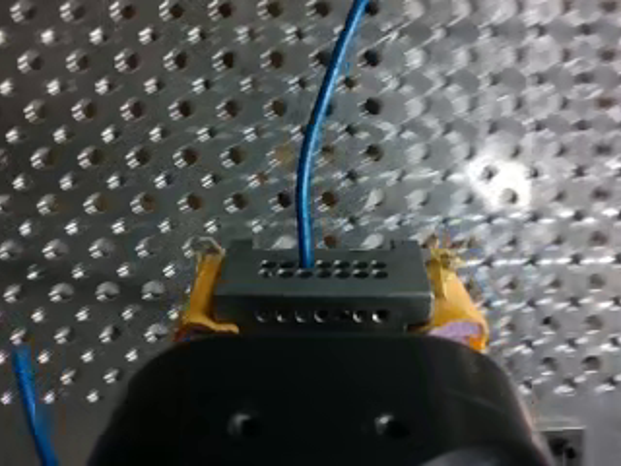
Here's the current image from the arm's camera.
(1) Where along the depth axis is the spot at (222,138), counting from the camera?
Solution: Measured from the camera, the spot at (222,138) is 0.251 m away.
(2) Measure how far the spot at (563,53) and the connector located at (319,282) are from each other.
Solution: Between the spot at (563,53) and the connector located at (319,282), the distance is 0.187 m.
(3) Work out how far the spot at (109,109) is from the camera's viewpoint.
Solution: The range from the camera to the spot at (109,109) is 0.248 m.
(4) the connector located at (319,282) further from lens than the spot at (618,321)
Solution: No.
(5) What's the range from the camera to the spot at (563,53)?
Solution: The camera sees the spot at (563,53) at a depth of 0.247 m.
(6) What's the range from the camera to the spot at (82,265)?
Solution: The distance from the camera to the spot at (82,265) is 0.260 m.
